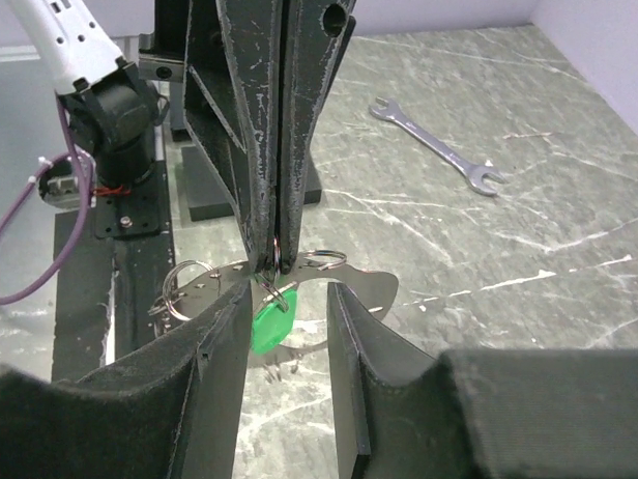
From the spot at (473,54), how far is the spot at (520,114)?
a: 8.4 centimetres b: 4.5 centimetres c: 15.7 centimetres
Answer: c
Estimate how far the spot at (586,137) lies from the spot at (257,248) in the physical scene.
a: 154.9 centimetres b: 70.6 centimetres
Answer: b
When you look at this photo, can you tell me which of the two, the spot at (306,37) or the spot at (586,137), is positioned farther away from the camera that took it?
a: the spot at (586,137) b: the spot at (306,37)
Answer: a
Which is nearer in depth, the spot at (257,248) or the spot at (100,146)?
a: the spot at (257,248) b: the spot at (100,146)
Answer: a
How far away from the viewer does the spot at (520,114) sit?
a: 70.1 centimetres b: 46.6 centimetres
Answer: a
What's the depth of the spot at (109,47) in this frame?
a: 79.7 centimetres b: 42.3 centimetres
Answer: b
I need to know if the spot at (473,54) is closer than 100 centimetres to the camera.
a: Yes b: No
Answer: a
